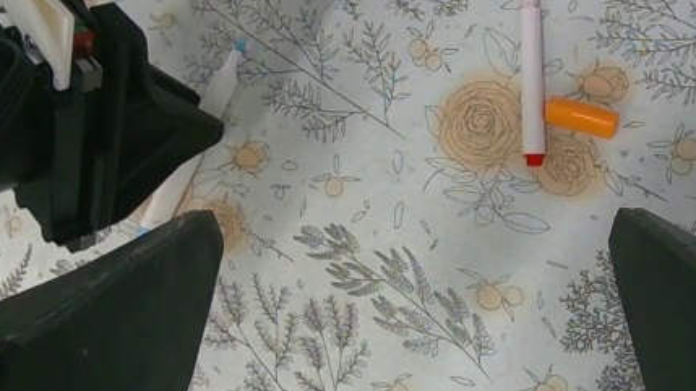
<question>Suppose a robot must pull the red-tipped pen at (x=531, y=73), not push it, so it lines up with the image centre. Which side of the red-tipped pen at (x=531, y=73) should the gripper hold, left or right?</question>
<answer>Left</answer>
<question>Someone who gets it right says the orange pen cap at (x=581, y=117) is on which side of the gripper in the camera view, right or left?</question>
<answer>Right</answer>
